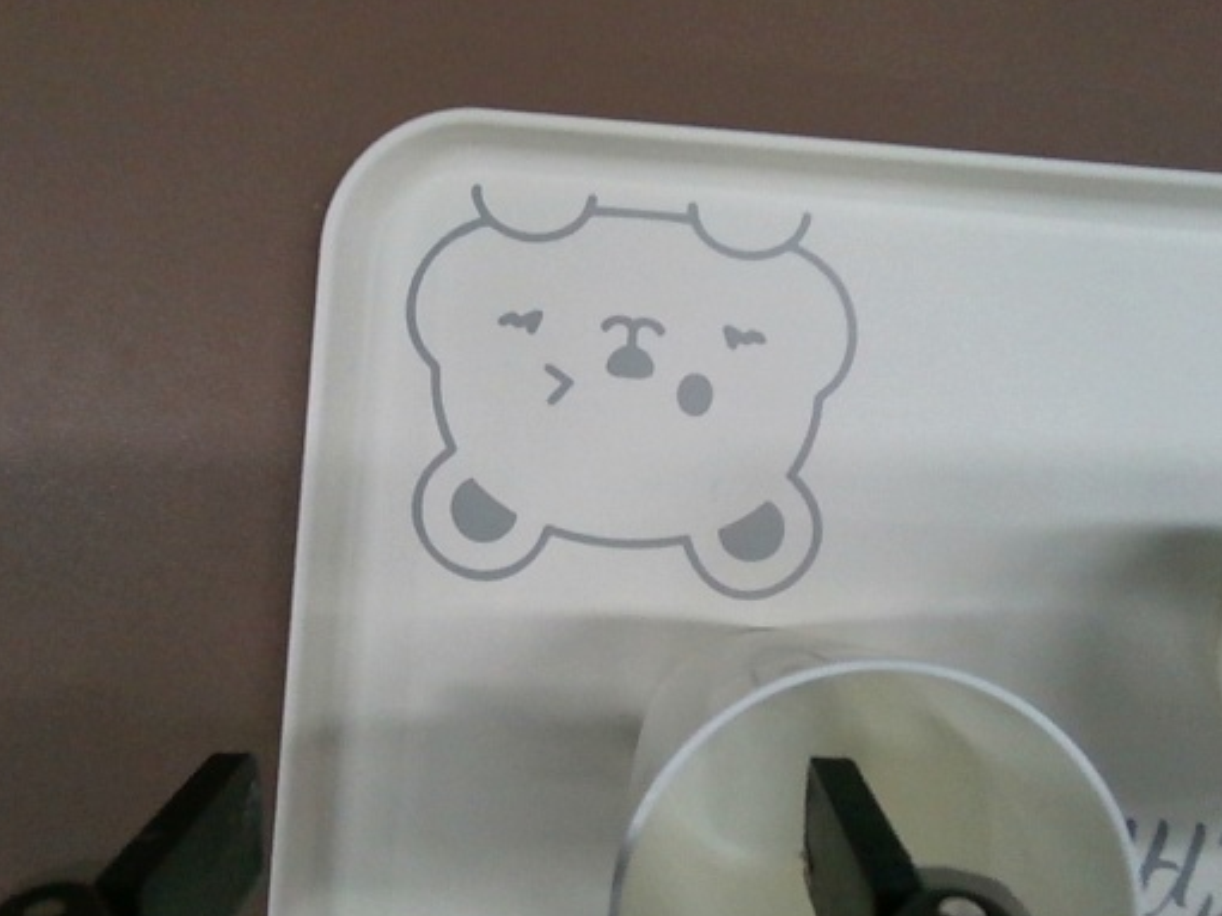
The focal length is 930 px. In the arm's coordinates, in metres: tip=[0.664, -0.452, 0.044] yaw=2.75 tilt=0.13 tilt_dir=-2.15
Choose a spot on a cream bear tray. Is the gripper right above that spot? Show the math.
Cream bear tray: pixel (666, 388)
Where the gripper would land: (541, 737)
Offset right in the image: about 0.030 m
Offset up in the image: about 0.079 m
Image right, in the arm's axes = (cos(yaw), sin(yaw)) = (cos(2.75), sin(2.75)) = (-0.924, 0.382)
Image up, in the arm's axes = (-sin(yaw), cos(yaw)) = (-0.382, -0.924)
Move = offset right * image right + offset up * image up = 0.030 * (-0.924, 0.382) + 0.079 * (-0.382, -0.924) = (-0.058, -0.062) m
Goal = tip + move = (0.664, -0.452) + (-0.058, -0.062) = (0.606, -0.514) m
Distance to move = sqrt((-0.058)^2 + (-0.062)^2) = 0.085 m
Lined up (within 0.02 m)? 0.085 >= 0.02, so no
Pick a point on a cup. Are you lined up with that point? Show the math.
Cup: pixel (984, 788)
Where the gripper would land: (541, 737)
Offset right in the image: about 0.088 m
Offset up in the image: about -0.005 m
Image right, in the arm's axes = (cos(yaw), sin(yaw)) = (cos(2.75), sin(2.75)) = (-0.924, 0.382)
Image up, in the arm's axes = (-sin(yaw), cos(yaw)) = (-0.382, -0.924)
Move = offset right * image right + offset up * image up = 0.088 * (-0.924, 0.382) + (-0.005) * (-0.382, -0.924) = (-0.079, 0.038) m
Goal = tip + move = (0.664, -0.452) + (-0.079, 0.038) = (0.585, -0.414) m
Distance to move = sqrt((-0.079)^2 + 0.038^2) = 0.088 m
Lined up (within 0.02 m)? 0.088 >= 0.02, so no
